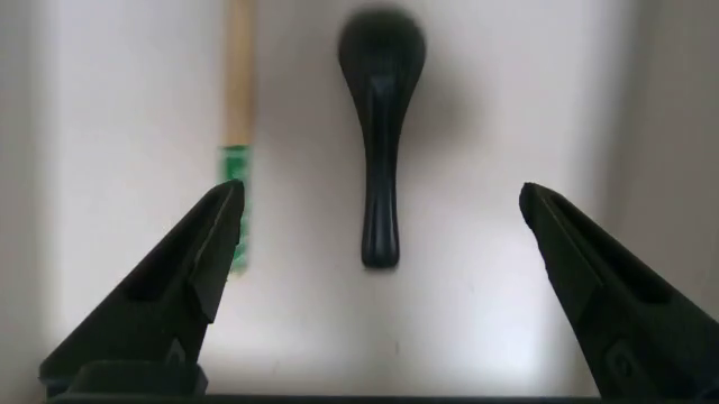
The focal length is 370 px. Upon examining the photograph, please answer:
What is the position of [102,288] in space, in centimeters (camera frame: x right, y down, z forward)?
(-17.4, 6.1, 24.8)

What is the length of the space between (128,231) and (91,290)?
5.3cm

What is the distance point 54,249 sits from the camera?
0.227 m

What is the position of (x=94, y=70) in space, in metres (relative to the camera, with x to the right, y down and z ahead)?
(-0.157, -0.078, 0.217)

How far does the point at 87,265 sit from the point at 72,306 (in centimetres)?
3.2

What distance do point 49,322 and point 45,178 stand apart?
3.61 inches

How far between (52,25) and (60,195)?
0.102 metres

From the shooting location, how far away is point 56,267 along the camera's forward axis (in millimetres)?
230

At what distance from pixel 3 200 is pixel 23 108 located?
0.052m

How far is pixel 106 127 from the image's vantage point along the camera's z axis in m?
0.225

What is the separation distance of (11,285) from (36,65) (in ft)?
0.411

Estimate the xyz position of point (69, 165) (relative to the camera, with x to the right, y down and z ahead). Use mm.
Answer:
(-184, -22, 231)

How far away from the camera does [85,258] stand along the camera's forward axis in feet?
0.796

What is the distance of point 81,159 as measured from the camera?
231mm

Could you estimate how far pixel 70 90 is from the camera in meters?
0.223

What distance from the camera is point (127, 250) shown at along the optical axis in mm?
242

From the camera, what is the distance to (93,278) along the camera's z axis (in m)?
0.246

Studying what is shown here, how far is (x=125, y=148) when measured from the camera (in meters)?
0.225
